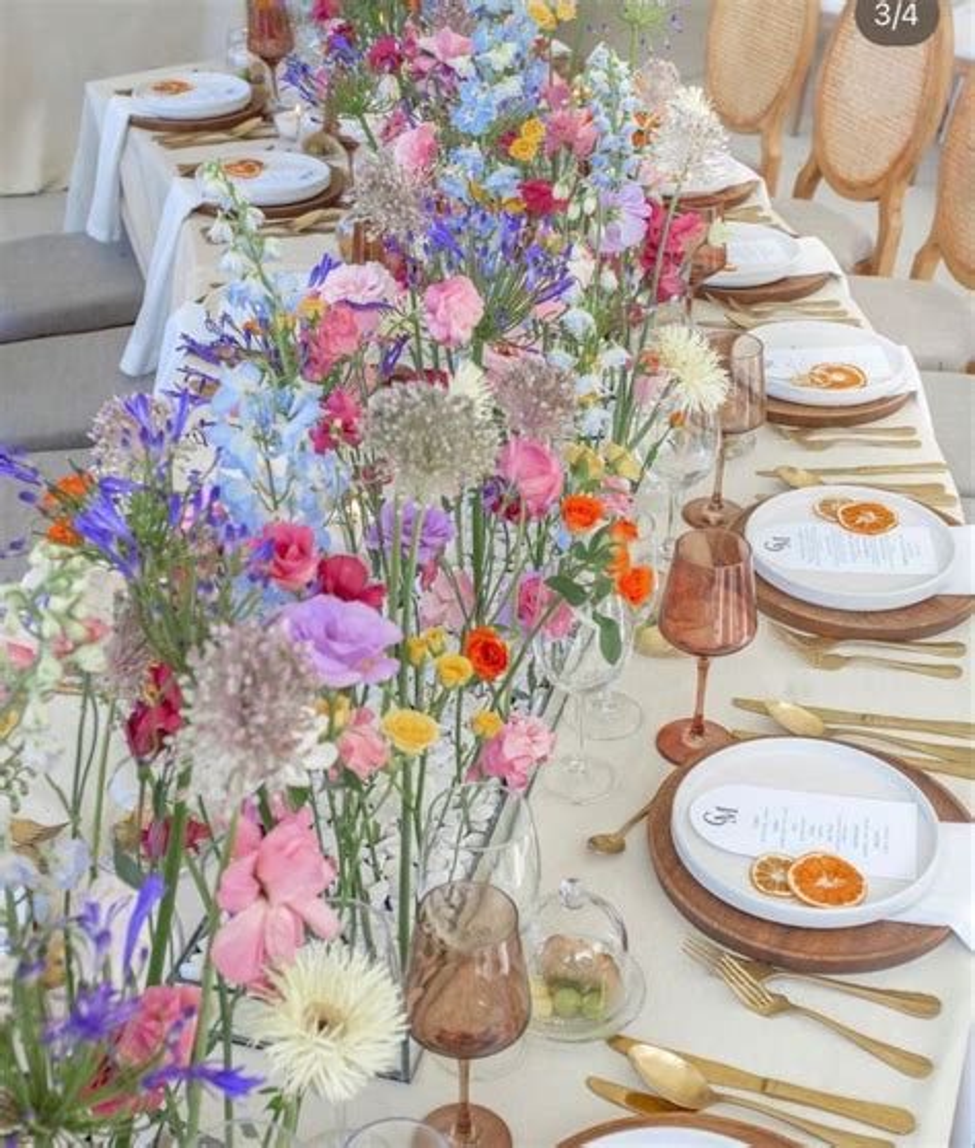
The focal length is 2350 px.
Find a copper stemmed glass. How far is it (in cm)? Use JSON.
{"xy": [706, 626], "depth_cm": 212.2}
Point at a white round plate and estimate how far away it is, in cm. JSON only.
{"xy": [815, 780], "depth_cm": 218.3}
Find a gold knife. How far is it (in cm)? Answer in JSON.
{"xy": [788, 1091], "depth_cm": 188.7}
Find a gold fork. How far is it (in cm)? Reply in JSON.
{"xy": [836, 984], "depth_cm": 197.5}
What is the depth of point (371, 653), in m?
1.460
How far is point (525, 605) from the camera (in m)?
1.992
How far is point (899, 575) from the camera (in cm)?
249.9
